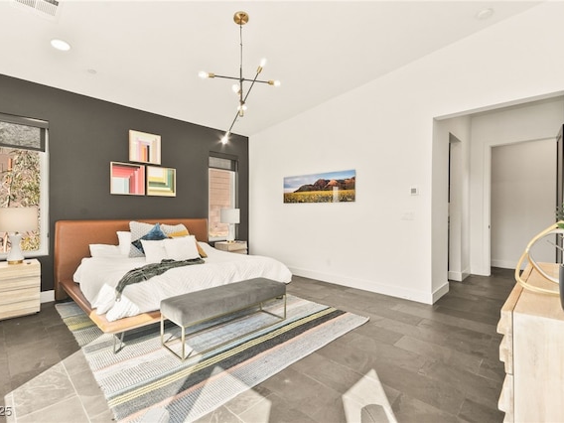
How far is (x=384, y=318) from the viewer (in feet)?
10.9

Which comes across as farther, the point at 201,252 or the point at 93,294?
the point at 201,252

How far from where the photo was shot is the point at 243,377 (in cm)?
209

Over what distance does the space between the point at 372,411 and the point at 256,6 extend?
338 cm

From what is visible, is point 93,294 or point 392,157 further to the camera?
point 392,157

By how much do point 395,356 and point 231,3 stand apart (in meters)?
3.47

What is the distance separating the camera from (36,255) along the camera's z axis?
3714 millimetres

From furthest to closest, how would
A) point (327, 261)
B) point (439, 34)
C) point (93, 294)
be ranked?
point (327, 261) → point (439, 34) → point (93, 294)

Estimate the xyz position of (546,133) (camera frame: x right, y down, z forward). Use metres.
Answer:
(4.30, -1.27, 4.76)

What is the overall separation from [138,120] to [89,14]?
217 cm

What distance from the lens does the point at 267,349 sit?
2.53 m

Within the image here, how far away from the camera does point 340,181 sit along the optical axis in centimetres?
477

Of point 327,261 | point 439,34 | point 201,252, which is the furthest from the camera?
point 327,261

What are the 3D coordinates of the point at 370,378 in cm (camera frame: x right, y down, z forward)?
(66, 124, 213)

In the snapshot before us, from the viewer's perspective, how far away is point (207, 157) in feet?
18.4

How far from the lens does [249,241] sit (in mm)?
6401

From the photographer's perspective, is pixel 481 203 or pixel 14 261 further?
pixel 481 203

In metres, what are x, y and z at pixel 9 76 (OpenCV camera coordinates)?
(-3.46, -1.71, 3.48)

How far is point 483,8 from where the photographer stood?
2.94 meters

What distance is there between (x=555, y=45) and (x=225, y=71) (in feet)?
11.6

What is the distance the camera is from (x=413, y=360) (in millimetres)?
2396

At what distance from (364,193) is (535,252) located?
3.92 metres

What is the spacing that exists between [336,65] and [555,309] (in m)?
3.67
